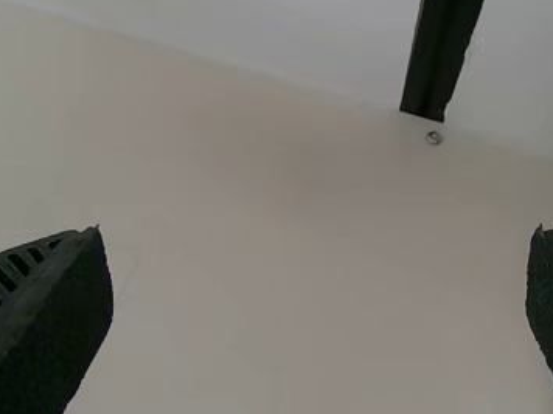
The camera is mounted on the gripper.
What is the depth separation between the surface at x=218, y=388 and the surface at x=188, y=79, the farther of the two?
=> 12.6 centimetres
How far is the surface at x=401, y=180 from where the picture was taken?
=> 49.4 centimetres
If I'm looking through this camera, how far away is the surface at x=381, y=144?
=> 51.1 centimetres
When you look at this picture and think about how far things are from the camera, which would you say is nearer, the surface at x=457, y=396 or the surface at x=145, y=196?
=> the surface at x=457, y=396
